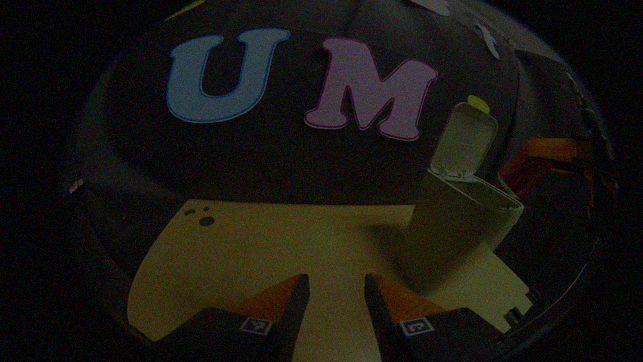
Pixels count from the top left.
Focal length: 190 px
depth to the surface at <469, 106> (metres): 0.27
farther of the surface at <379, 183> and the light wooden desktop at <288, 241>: surface at <379, 183>
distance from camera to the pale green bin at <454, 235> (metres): 0.25
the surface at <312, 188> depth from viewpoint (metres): 0.60
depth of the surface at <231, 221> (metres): 0.52
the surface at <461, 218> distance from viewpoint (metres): 0.24
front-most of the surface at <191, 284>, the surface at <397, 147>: surface at <191, 284>
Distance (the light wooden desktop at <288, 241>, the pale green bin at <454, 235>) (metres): 0.39
